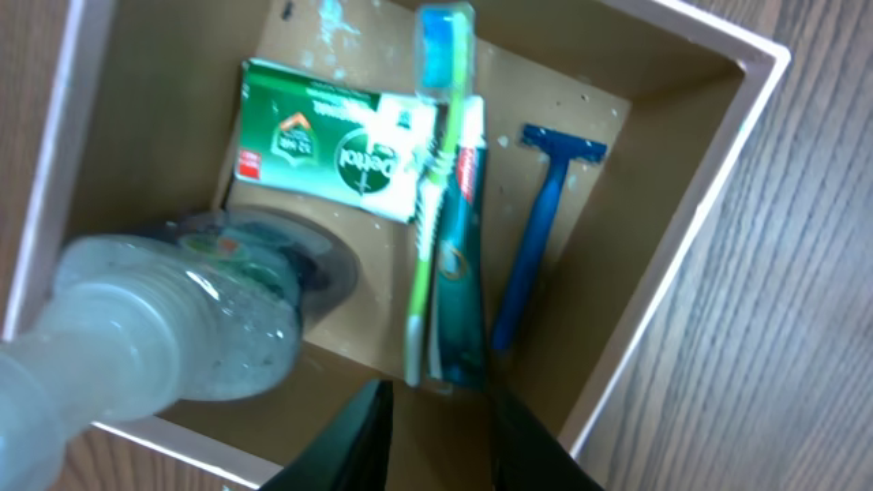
hand-frame displacement to the green toothbrush: right: 0.4 cm, up: 6.6 cm, forward: 11.6 cm
side offset from the jaws to the bottle at <171, 318>: left: 7.1 cm
fingertip approach distance the blue razor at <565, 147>: 14.5 cm
end effector line-up move for the blue razor: right: 6.2 cm, up: 2.0 cm
the bottle at <171, 318> vertical misalignment, end effector frame: up: 0.3 cm
